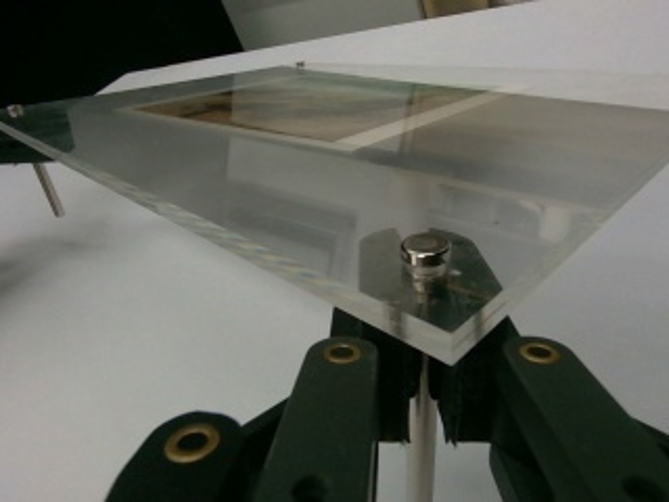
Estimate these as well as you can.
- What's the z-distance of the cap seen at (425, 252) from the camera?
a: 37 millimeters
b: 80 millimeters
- b
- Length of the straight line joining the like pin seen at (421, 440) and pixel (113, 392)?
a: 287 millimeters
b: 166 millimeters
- b
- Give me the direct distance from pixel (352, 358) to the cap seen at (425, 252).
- 23 millimeters
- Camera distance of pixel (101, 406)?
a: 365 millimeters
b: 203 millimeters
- b
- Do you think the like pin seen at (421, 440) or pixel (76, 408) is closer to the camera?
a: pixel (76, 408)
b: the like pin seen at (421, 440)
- b
